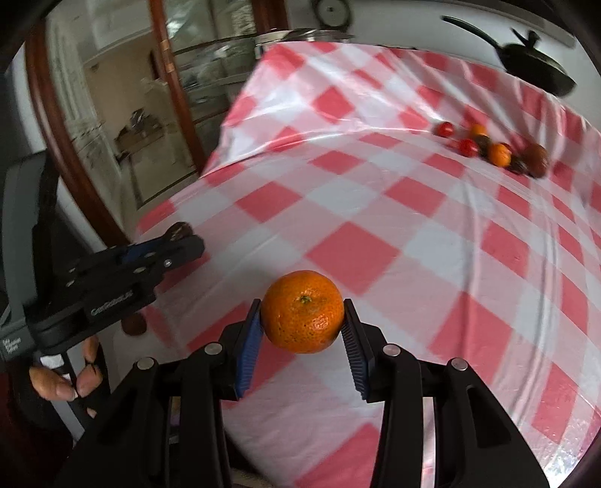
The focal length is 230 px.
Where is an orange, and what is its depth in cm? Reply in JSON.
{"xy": [301, 307], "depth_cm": 9.8}
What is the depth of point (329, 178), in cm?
25.5
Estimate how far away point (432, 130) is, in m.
0.350
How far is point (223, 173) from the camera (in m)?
0.298
